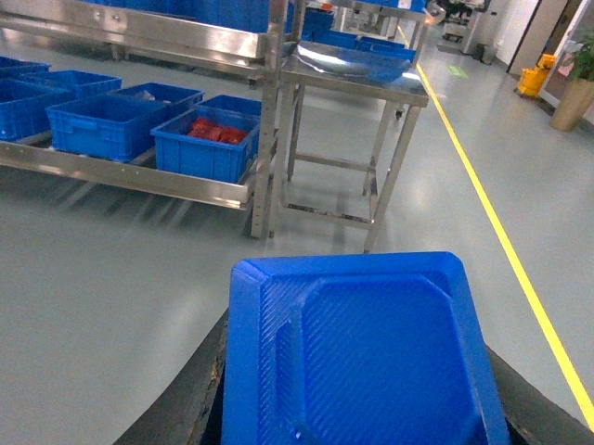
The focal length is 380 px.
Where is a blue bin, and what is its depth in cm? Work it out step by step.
Location: (354, 349)
Edge pixels: (227, 348), (485, 348)
Size in the image = 485 - 227 = 258 px
True size ≈ 4.7 cm
Depth = focal length · true size / size in the image = 380 · 4.7 / 258 = 6.9 cm
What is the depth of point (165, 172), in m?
1.46
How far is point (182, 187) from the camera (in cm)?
148.7
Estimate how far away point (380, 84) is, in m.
1.39
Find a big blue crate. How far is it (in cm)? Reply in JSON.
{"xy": [108, 127], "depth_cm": 144.7}
